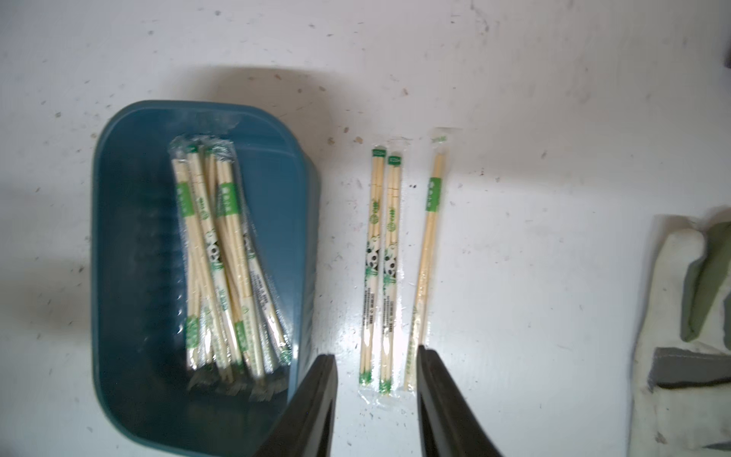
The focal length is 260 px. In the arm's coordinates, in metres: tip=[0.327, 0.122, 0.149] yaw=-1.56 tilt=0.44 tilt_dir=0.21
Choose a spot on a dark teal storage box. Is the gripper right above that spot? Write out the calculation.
Dark teal storage box: pixel (171, 419)
Spot straight below the gripper: (385, 281)
Offset right in the picture ~ -0.192 m
Offset up in the picture ~ -0.119 m
Picture right, in the arm's axes = (cos(yaw), sin(yaw)) = (cos(-1.56), sin(-1.56)) = (0.011, -1.000)
Picture up, in the arm's axes = (-sin(yaw), cos(yaw)) = (1.000, 0.011)
Move = offset right * picture right + offset up * picture up = -0.192 * (0.011, -1.000) + (-0.119) * (1.000, 0.011) = (-0.121, 0.191) m
Goal = tip + move = (0.327, 0.122) + (-0.121, 0.191) = (0.206, 0.313) m
Length of the move = sqrt((-0.121)**2 + 0.191**2) = 0.226 m
Lined up (within 0.02 m)? 0.226 >= 0.02, so no
